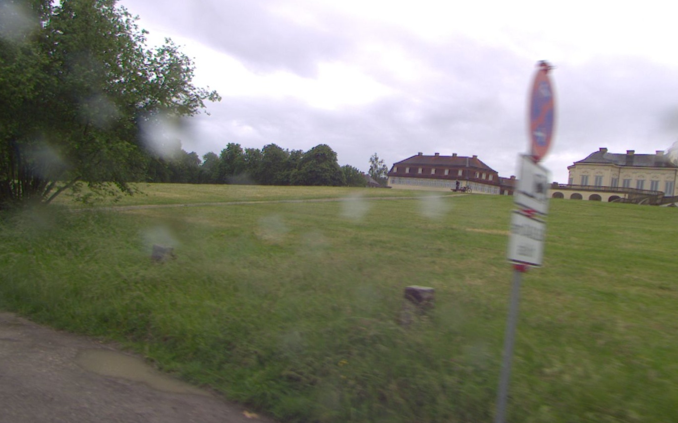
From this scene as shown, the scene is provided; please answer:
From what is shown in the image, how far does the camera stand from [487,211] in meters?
27.1

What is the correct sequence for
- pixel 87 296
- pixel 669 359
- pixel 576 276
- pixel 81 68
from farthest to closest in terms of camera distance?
pixel 81 68 → pixel 576 276 → pixel 87 296 → pixel 669 359

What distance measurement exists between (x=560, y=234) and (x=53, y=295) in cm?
1450

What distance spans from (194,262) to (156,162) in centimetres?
953

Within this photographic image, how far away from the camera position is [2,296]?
7.90 meters

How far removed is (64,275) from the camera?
26.2 ft

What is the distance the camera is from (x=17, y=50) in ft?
34.8

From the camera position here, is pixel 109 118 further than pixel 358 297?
Yes

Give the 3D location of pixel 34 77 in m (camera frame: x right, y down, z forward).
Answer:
(-6.52, -2.76, 11.43)

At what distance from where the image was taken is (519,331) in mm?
5108

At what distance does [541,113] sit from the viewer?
3.22 meters

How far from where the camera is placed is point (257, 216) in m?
17.4

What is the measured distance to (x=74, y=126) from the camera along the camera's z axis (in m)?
12.0

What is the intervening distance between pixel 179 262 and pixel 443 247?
6422 millimetres

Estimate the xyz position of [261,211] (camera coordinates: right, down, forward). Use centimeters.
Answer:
(-300, 5, 1969)

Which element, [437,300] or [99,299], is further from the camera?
[99,299]

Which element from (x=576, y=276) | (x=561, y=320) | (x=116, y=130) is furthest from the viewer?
(x=116, y=130)

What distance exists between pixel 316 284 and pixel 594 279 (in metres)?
5.43

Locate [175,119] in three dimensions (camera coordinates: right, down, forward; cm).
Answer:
(-463, -253, 1476)

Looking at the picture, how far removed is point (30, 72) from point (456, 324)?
32.3 ft

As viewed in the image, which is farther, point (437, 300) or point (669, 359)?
point (437, 300)

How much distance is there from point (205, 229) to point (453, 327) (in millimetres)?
9471

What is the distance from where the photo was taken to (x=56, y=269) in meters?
7.76
